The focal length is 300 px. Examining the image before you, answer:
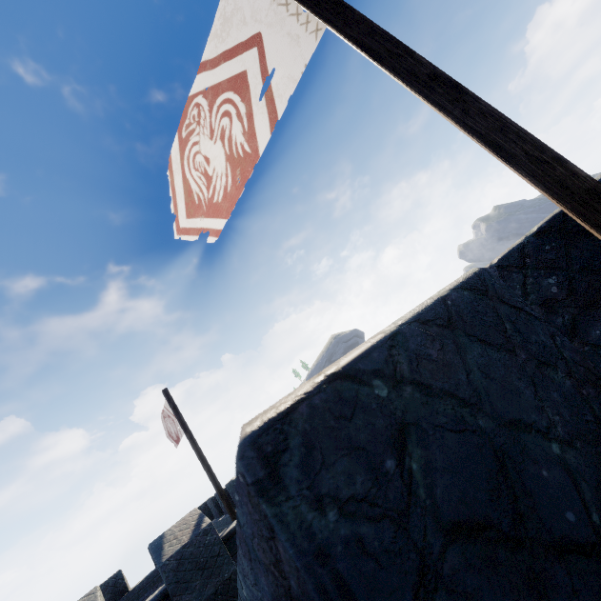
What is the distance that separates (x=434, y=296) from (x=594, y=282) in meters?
1.83

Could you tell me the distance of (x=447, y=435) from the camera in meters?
0.73

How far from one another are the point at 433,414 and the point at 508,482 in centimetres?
22

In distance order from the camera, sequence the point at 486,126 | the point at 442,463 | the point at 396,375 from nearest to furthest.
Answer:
the point at 442,463
the point at 396,375
the point at 486,126

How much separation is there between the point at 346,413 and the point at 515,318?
924 millimetres

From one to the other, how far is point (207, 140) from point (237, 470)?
376 centimetres

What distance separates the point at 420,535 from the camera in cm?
57

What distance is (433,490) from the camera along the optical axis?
2.09 feet

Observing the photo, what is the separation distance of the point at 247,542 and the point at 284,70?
3.30 metres

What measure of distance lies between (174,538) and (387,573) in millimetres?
9700

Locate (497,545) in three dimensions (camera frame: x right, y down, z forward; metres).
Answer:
(0.40, 0.50, 0.62)

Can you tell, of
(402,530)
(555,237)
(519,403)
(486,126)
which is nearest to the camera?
(402,530)

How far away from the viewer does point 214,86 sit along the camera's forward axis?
3283mm

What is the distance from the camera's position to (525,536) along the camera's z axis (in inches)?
25.7

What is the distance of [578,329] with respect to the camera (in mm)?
2086

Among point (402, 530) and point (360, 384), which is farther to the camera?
point (360, 384)

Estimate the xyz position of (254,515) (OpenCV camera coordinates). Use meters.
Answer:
(-0.09, 0.42, 0.60)

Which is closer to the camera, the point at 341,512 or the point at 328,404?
the point at 341,512

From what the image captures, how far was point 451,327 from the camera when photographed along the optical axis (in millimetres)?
1003

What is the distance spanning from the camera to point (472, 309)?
1.12 m

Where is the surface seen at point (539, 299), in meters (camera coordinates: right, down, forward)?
(1.71, 0.00, 2.18)

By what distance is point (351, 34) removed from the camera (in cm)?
222

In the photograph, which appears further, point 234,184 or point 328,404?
point 234,184
